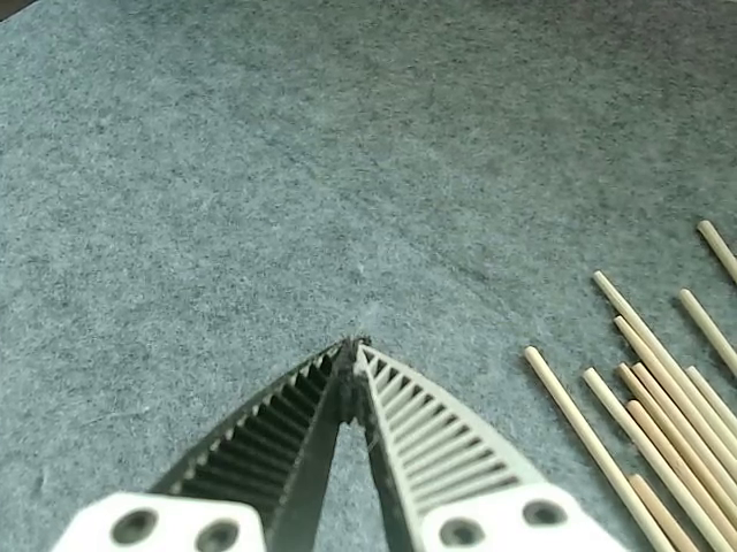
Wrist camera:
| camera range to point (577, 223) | 10 inches |
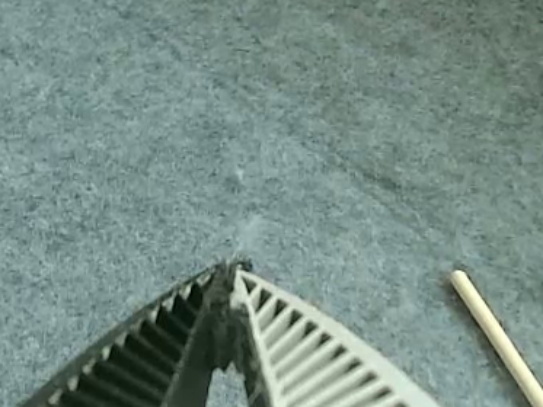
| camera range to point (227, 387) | 8 inches |
